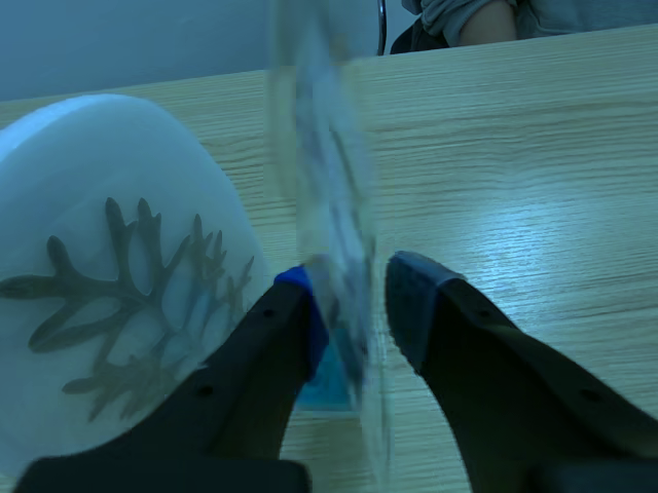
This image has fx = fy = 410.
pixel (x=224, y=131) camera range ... 0.295 m.
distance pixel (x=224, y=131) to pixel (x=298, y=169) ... 0.070 m.
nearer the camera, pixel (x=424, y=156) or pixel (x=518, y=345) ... Pixel (x=518, y=345).
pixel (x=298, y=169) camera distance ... 0.269 m.
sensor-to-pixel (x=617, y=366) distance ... 0.187 m.
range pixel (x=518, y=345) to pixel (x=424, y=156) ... 0.195 m.
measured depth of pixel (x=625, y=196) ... 0.232 m.
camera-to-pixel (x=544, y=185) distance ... 0.241 m.
